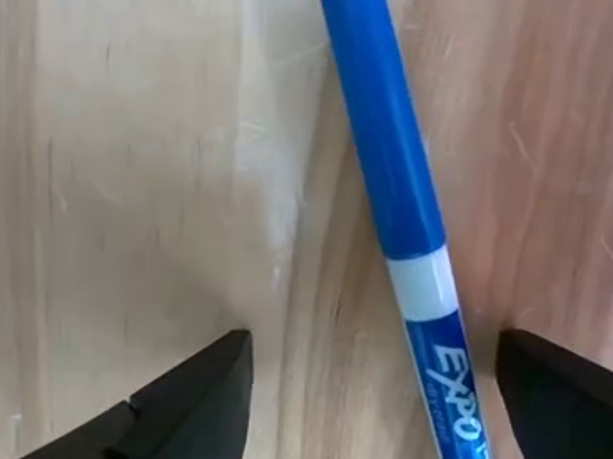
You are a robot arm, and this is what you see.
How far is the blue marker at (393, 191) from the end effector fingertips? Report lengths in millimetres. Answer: 39
